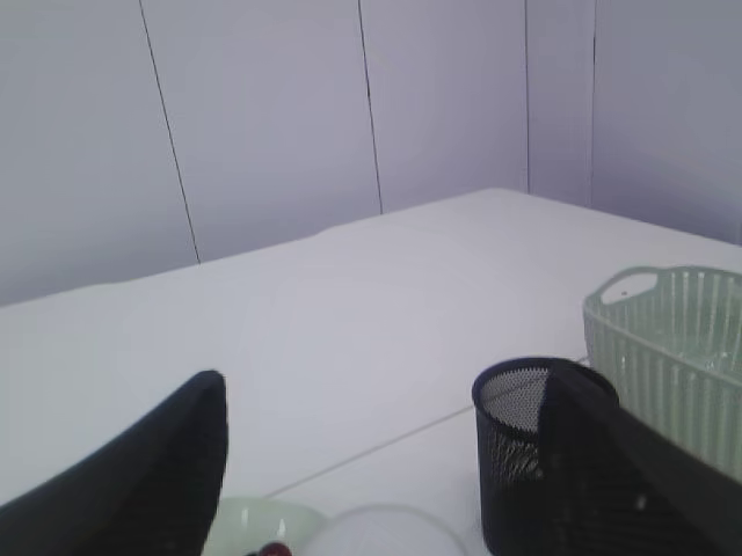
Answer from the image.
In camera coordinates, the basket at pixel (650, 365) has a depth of 390 mm.
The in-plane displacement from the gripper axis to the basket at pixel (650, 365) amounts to 186 mm to the right and 135 mm down.
